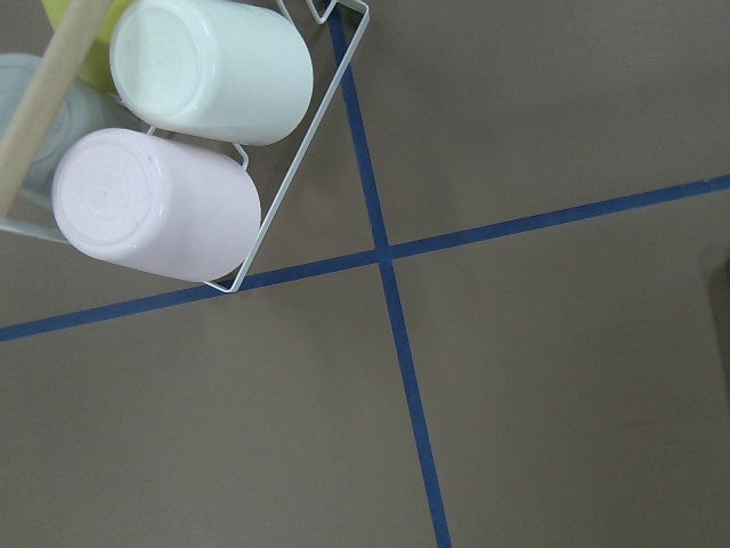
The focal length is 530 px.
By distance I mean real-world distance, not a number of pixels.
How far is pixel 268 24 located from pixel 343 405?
24.8 centimetres

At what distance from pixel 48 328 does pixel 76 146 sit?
215mm

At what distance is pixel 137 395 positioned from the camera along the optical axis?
384 mm

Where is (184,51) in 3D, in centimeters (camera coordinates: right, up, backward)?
(-7.8, 9.6, -22.7)

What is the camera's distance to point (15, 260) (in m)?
0.39

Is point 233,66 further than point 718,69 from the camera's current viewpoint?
No

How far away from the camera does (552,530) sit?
1.217ft

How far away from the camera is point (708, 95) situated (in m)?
0.38

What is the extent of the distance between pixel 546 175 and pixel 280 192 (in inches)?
7.49

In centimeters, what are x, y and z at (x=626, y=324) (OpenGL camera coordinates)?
(18.4, -3.3, -37.3)

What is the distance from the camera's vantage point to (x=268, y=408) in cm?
38.0

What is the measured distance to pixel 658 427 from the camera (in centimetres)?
37.0

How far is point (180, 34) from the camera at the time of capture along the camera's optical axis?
0.741 feet

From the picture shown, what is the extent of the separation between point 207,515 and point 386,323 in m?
0.19

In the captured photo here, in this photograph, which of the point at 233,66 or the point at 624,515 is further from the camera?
the point at 624,515

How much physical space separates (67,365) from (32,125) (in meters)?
0.23

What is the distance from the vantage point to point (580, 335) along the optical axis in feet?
1.23

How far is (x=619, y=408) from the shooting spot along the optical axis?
0.37 m

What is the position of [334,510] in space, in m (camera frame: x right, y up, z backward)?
(-0.022, -0.166, -0.377)

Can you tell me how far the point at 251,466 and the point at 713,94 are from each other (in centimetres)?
42.3
